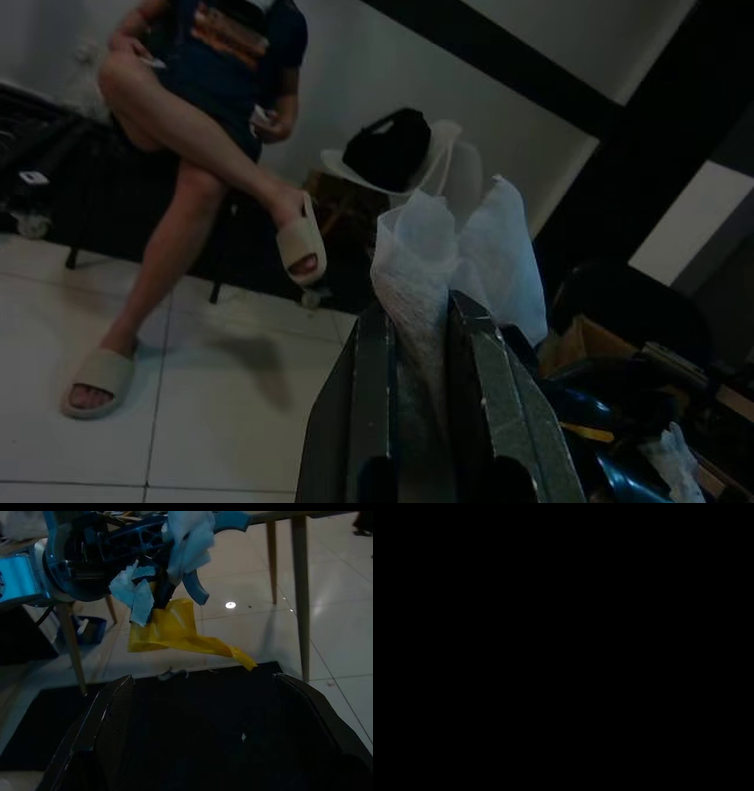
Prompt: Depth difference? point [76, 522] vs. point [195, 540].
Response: ~3.2 centimeters

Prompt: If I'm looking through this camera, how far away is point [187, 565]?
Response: ~13.7 centimeters

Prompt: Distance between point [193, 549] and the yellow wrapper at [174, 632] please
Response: ~5.5 centimeters

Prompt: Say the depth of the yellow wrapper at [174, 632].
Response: ~16.2 centimeters

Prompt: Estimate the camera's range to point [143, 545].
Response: ~14.5 centimeters

